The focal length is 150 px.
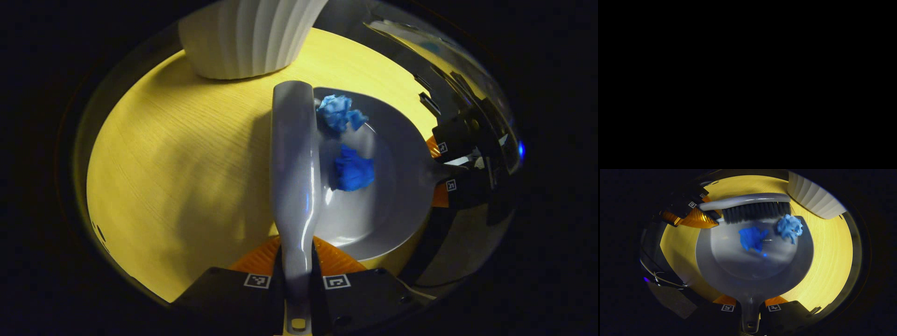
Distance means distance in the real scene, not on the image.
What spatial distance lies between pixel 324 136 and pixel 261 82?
0.15 metres

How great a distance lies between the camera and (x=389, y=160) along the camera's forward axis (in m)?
0.20

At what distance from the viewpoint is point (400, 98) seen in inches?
9.89

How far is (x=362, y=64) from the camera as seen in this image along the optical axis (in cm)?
25.3

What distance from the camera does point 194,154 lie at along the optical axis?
15.8 centimetres

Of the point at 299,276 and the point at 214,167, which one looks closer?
the point at 299,276

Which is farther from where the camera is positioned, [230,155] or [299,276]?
[230,155]

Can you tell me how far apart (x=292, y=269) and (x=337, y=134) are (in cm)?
16.6

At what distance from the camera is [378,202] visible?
18.2cm

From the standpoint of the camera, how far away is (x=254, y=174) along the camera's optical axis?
0.17m

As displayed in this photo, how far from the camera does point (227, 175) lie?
16.1 centimetres

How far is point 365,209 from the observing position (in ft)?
0.58

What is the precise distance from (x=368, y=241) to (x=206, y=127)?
270 mm

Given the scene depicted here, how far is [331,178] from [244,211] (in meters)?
0.11

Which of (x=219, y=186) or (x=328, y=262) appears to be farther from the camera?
(x=219, y=186)

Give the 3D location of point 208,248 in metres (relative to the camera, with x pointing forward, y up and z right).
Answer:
(0.138, -0.112, -0.114)

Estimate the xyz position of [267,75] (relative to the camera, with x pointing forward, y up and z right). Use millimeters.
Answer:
(200, 181, -52)

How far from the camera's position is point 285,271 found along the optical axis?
0.08 m

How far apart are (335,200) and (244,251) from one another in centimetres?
13.1

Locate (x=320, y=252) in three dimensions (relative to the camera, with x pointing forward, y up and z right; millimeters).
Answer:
(100, -73, 18)

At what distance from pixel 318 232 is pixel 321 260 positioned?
0.07 m
